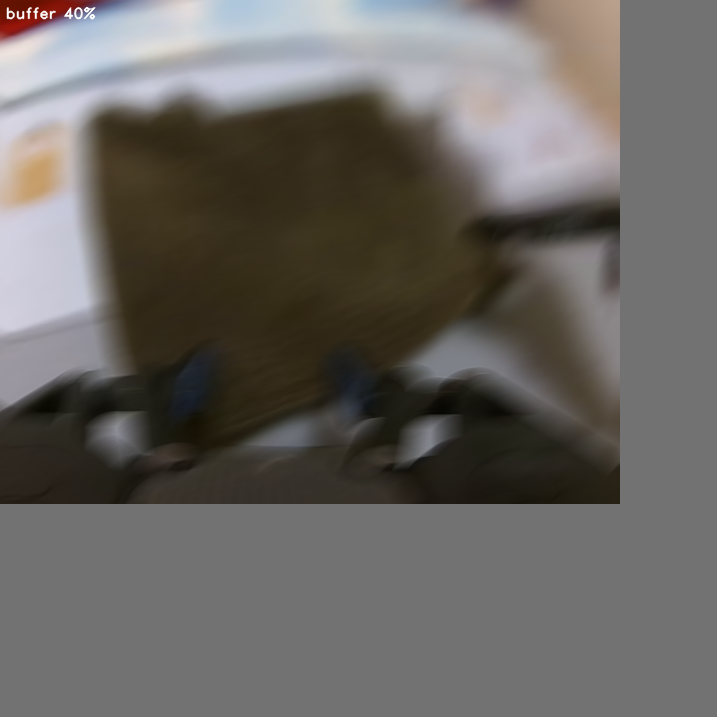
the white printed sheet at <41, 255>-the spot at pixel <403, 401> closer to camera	the spot at pixel <403, 401>
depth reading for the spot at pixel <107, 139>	0.229 metres
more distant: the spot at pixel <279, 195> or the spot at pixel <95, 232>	the spot at pixel <279, 195>
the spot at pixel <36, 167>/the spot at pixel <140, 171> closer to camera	the spot at pixel <140, 171>
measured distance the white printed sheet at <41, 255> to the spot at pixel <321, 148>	0.236 metres
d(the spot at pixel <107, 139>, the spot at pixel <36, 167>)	0.123 metres
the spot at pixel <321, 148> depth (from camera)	0.267 metres
